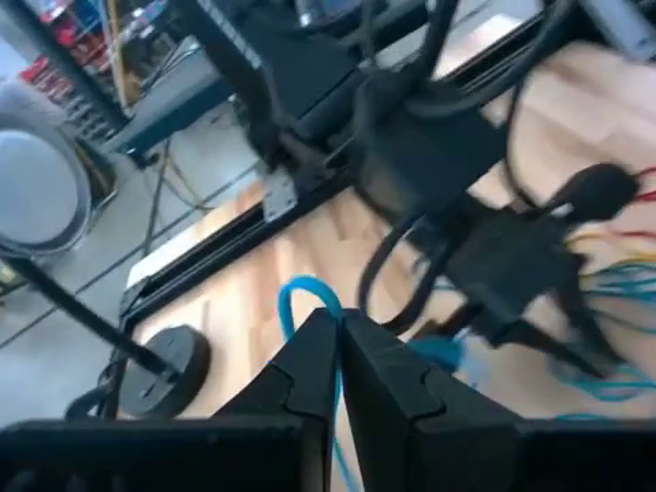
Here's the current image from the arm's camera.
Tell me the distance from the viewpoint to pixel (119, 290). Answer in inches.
109.0 in.
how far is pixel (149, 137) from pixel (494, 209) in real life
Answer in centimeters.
82.6 cm.
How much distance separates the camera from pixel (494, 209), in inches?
10.9 in.
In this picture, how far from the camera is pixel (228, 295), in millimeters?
592 mm.
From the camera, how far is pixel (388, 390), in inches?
2.6 in.
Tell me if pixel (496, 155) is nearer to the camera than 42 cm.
Yes.
